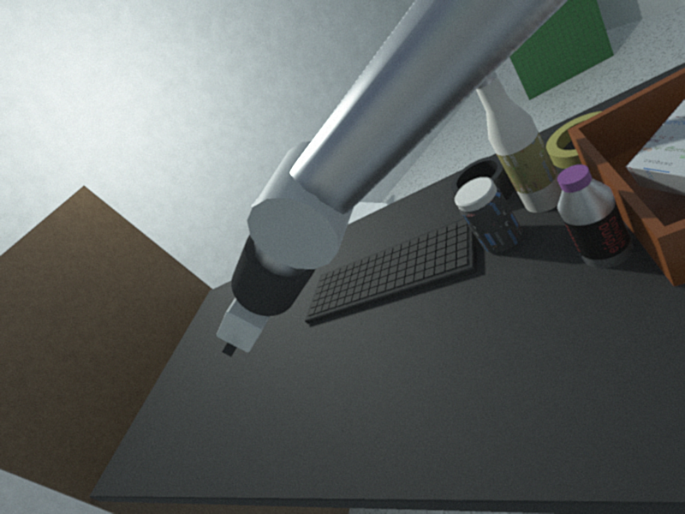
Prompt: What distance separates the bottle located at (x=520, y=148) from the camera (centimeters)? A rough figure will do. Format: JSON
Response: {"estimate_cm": 54}

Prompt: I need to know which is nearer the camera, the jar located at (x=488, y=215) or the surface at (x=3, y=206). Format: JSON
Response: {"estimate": "jar located at (x=488, y=215)"}

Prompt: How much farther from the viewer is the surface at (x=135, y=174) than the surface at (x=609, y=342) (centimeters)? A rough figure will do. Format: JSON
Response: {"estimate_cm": 179}

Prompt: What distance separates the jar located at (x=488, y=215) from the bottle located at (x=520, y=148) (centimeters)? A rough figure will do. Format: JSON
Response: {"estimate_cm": 10}

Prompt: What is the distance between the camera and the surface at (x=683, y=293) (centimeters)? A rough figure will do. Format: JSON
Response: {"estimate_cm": 40}

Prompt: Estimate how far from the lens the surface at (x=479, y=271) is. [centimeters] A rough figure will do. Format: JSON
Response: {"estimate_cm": 59}

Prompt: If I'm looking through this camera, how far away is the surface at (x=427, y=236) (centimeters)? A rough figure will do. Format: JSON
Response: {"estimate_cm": 72}

